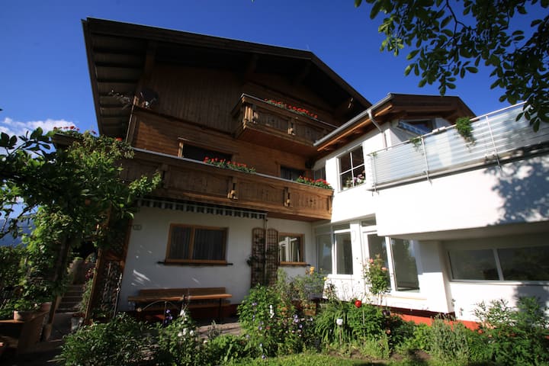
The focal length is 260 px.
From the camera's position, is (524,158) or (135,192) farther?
(135,192)

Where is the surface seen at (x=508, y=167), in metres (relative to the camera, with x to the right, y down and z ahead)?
(5.23, -0.35, 5.81)

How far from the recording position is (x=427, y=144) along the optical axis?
744 cm

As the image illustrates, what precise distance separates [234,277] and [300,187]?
4357 millimetres

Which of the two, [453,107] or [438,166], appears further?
[453,107]

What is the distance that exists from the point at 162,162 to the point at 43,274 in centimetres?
388

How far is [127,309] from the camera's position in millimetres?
7555

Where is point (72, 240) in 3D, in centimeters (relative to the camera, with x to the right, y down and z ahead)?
(-433, 124, 558)

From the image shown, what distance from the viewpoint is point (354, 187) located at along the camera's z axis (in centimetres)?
1050

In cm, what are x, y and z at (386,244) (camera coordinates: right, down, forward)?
(388, 212, 897)

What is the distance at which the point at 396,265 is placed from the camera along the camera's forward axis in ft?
28.5

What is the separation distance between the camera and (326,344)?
19.6ft

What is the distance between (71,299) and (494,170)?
611 inches

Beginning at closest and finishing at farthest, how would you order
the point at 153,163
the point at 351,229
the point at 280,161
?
1. the point at 153,163
2. the point at 351,229
3. the point at 280,161

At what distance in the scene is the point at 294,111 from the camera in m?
12.2

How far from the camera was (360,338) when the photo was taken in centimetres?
602

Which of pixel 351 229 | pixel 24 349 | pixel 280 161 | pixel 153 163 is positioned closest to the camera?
pixel 24 349

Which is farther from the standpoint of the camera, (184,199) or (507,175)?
(184,199)

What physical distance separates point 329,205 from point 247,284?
4752 mm

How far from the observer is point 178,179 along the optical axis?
8.23 m

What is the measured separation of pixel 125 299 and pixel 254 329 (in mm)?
4497

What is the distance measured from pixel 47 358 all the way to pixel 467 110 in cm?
1671

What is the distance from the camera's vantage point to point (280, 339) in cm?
567
